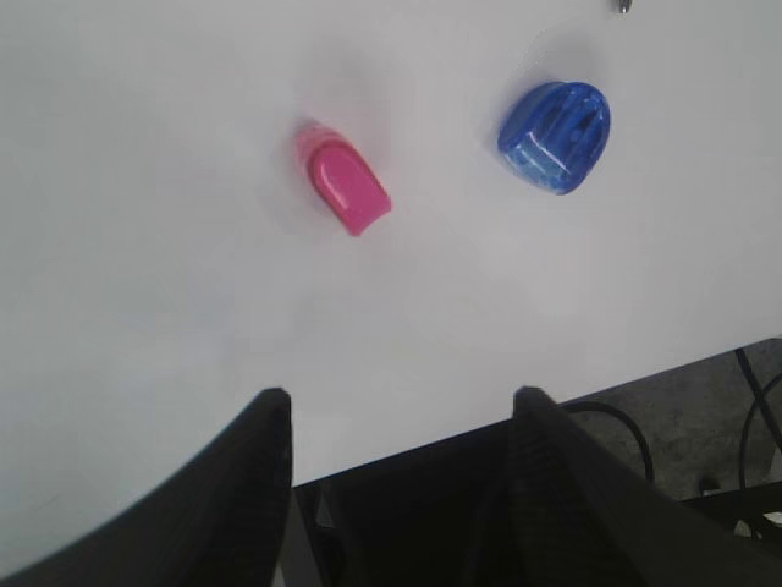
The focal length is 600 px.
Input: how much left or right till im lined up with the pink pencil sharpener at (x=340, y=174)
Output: left by 2.0 centimetres
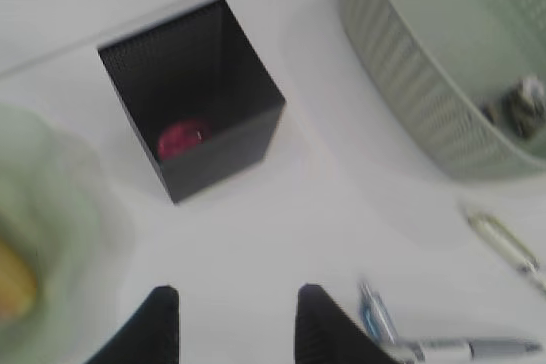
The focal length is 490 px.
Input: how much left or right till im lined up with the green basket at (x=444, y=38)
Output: right by 15.8 centimetres
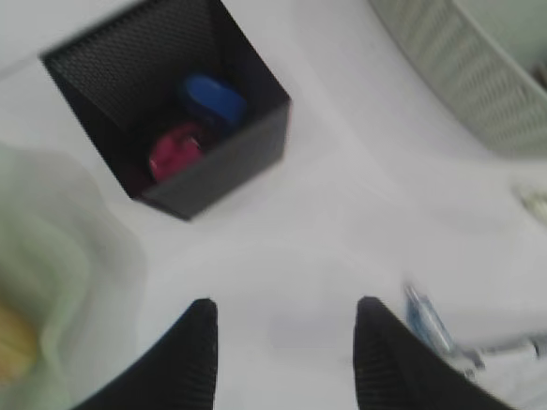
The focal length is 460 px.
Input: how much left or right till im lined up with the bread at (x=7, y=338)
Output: left by 13.6 centimetres
